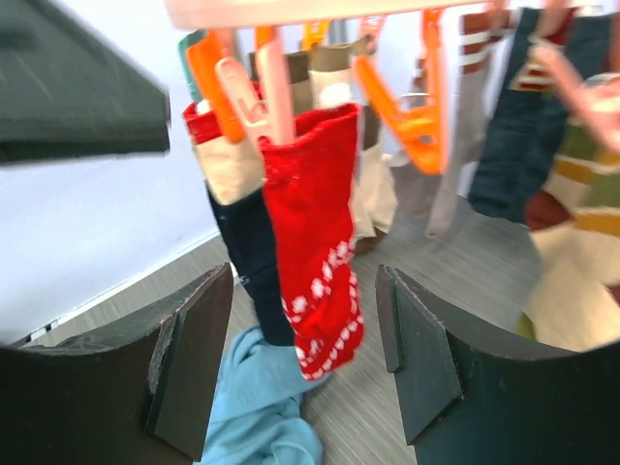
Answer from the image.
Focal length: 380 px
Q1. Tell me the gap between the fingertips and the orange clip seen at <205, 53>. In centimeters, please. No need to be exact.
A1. 13 cm

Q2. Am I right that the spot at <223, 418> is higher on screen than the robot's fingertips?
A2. no

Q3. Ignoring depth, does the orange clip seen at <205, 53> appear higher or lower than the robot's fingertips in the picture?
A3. higher

